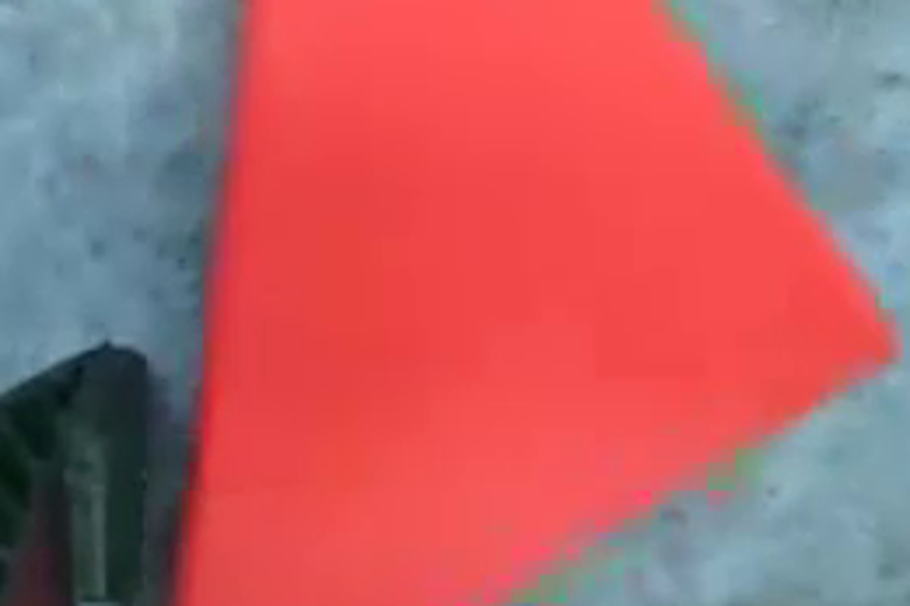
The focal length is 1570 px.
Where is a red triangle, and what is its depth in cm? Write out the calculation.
Location: (526, 281)
Edge pixels: (227, 176), (839, 252)
Span in pixels = √((839 − 227)² + (252 − 176)²) = 617 px
Real span ≈ 4.4 cm
Depth = focal length × real span / span in pixels = 1570 × 4.4 / 617 = 11.2 cm
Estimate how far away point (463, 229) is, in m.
0.108
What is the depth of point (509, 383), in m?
0.111
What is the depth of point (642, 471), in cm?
11.4
